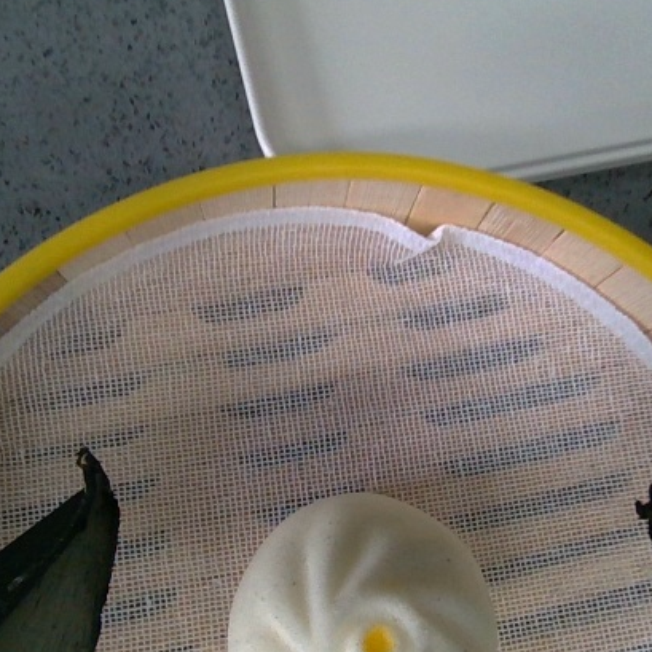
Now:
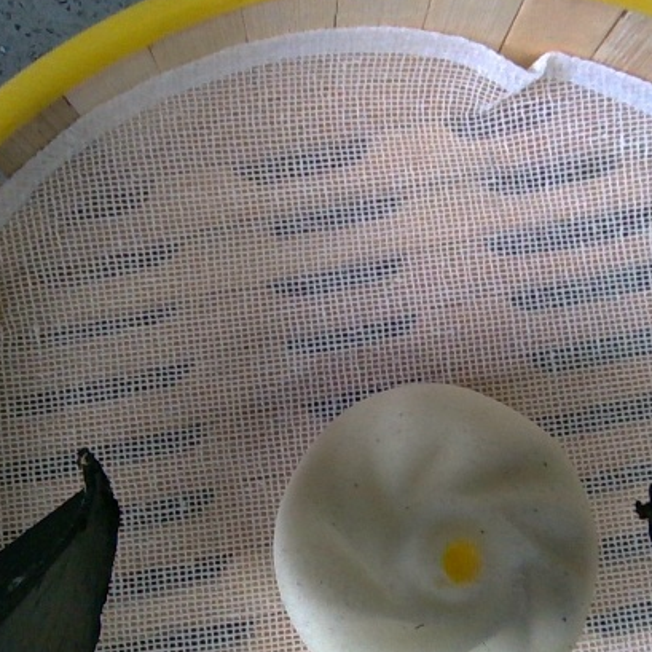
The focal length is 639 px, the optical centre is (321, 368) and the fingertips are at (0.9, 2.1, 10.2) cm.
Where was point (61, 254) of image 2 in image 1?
[46, 387]
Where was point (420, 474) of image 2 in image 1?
[345, 572]
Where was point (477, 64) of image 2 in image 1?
[389, 232]
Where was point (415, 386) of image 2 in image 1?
[344, 495]
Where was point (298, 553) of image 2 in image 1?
[248, 643]
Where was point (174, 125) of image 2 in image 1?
[144, 281]
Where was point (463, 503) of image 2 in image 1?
[379, 595]
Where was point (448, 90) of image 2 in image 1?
[368, 248]
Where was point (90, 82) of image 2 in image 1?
[77, 258]
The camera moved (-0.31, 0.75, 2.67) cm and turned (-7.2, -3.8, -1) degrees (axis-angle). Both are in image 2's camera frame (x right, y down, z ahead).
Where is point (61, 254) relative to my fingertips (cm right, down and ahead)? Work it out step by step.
Match in image 1: (46, 387)
Lens distortion: small
Corrected for the turn = (46, 387) rotated by (7.2, 3.8, 1) degrees = (94, 303)
Disparity in y = 303 - 254 = 49 px
Pixels from centre = 303 - 368 = -65 px
Depth = (focal length · move down - pixels from centre · move ahead) / disparity = (639 · 0.75 - (-65) · 2.67) / 49 = (479.25 - (-173.55)) / 49 = 652.8 / 49 = 13.3 cm
Right of the camera = (x - centre x) · depth / focal length = (61 - 321) · 13.3 / 639 = -5.4 cm
Down from the camera = (y - centre y) · depth / focal length = (254 - 368) · 13.3 / 639 = -2.4 cm
Offset = (right, down, depth) - fingertips = (-5.4, -2.4, 13.3) - (0.9, 2.1, 10.2) = (-6.3, -4.5, 3.1) cm
Is that point where the fingertips would close? no
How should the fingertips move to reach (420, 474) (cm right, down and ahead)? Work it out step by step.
Match in image 1: (345, 572)
Lens distortion: small
Corrected for the turn = (345, 572) rotated by (7.2, 3.8, 1) degrees = (383, 488)
Disparity in x = 383 - 420 = -37 px
Pixels from centre = 383 - 321 = 62 px
Depth = (focal length · move right - pixels from centre · move ahead) / disparity = (639 · (-0.31) - 62 · 2.67) / (-37) = (-198.09 - 165.54) / (-37) = -363.63 / (-37) = 9.8 cm
Right of the camera = (x - centre x) · depth / focal length = (420 - 321) · 9.8 / 639 = 1.5 cm
Down from the camera = (y - centre y) · depth / focal length = (474 - 368) · 9.8 / 639 = 1.6 cm
Offset = (right, down, depth) - fingertips = (1.5, 1.6, 9.8) - (0.9, 2.1, 10.2) = (0.6, -0.5, -0.4) cm
Is that point where the fingertips would close? yes
